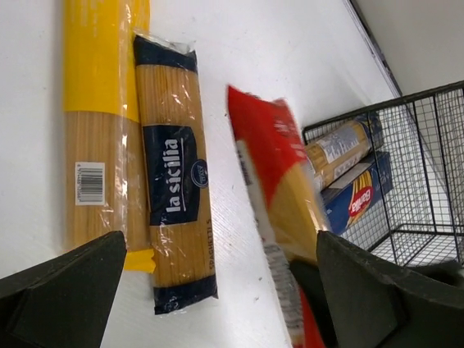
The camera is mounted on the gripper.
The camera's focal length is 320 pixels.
> Need the left-right offset of the blue-labelled spaghetti bag @ <180, 221> wrt the fingertips.
46 millimeters left
> What distance along the pointing axis separates the jaws from the blue-labelled spaghetti bag @ <180, 221>?
112 millimeters
> Quick one: fingertip distance to the red logo @ <362, 197>?
395 millimeters
